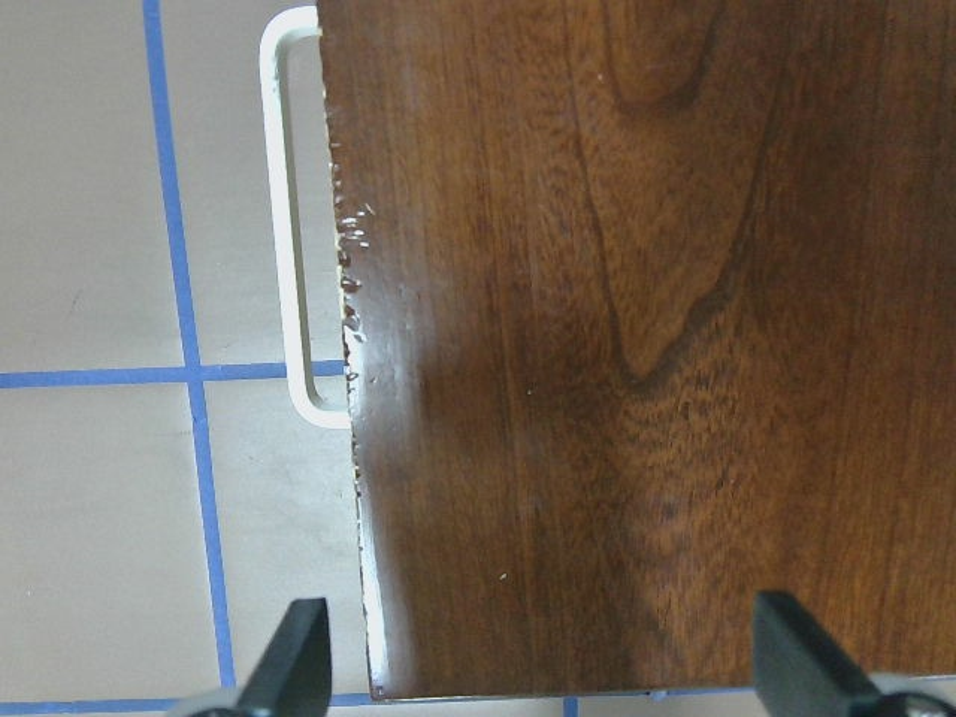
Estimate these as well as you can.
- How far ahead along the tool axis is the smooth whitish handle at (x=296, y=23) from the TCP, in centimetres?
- 12.1cm
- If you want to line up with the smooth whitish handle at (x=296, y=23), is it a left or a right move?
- Left
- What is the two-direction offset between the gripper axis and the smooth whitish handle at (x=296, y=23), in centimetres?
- 8.3cm to the left; 17.3cm up
